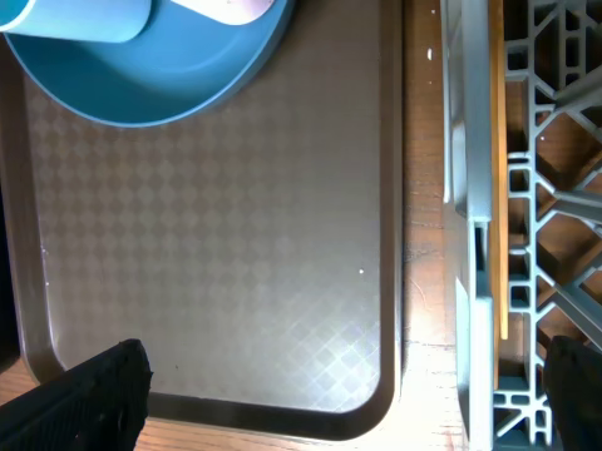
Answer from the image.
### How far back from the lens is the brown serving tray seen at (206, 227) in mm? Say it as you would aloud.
two hundred eighty-nine millimetres

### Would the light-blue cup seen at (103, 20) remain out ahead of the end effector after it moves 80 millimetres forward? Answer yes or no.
yes

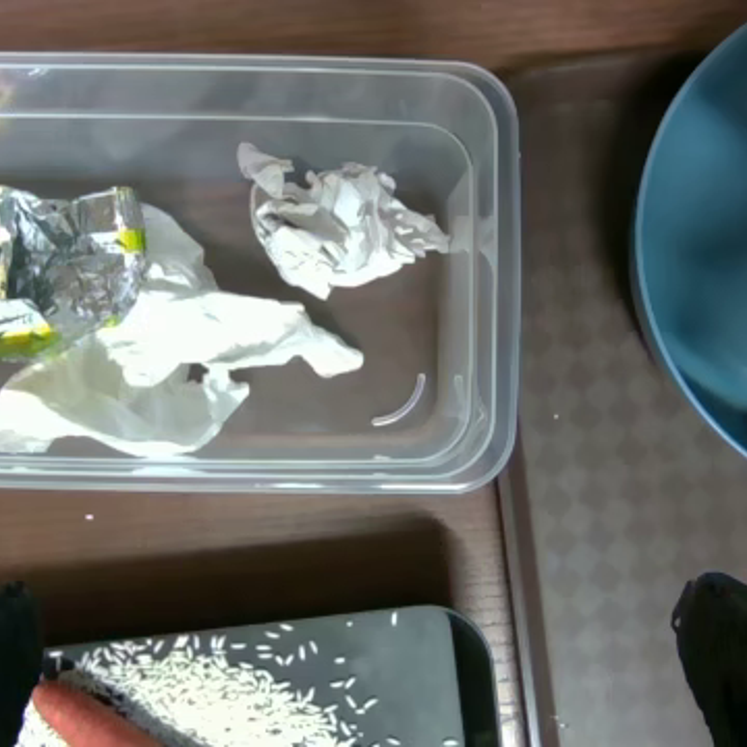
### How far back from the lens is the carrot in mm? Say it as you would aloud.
two hundred eighty millimetres

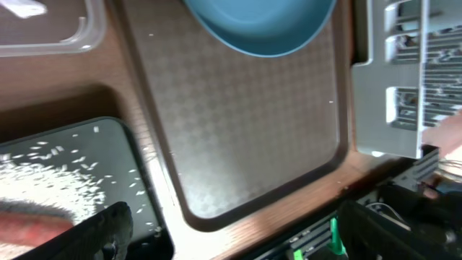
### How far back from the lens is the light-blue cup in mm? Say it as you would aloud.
two hundred ninety-two millimetres

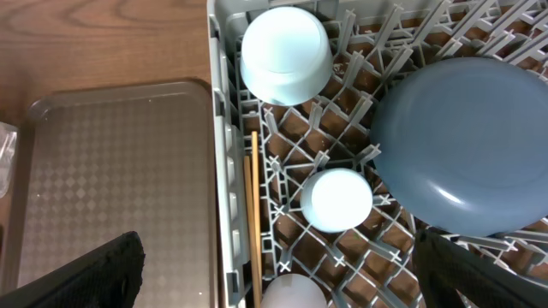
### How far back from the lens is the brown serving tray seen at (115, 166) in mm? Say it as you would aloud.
four hundred three millimetres

